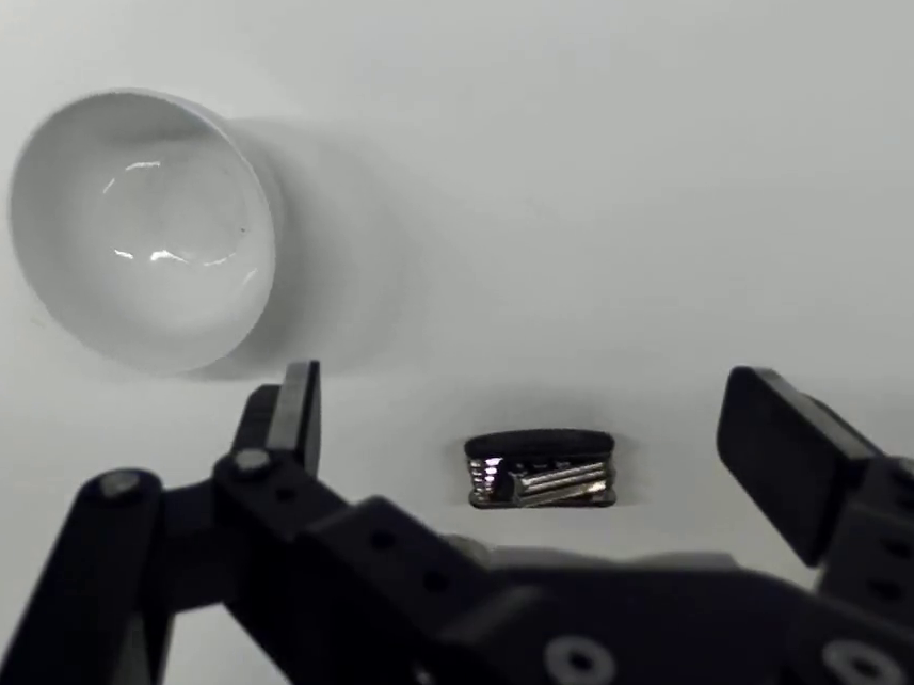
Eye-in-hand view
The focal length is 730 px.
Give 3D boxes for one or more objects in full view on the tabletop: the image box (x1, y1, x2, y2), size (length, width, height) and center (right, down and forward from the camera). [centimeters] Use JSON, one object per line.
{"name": "white bowl", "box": [10, 91, 277, 373], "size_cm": [15.2, 12.5, 7.5], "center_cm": [-17.5, -6.6, 40.8]}

